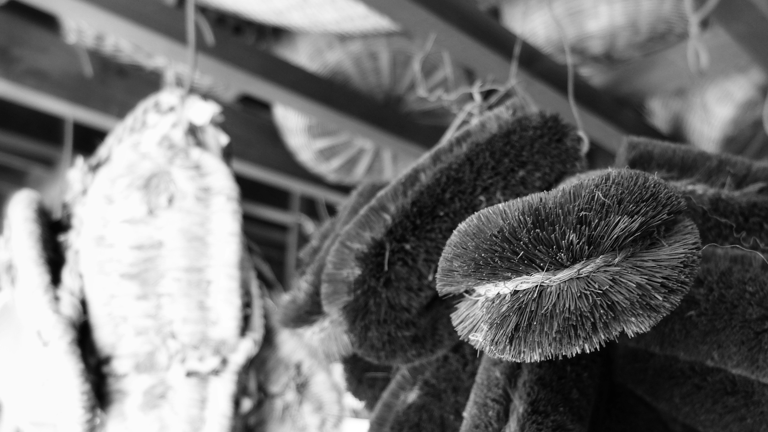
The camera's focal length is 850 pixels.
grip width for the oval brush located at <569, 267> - 6.8 cm
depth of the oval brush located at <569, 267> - 35.4 cm
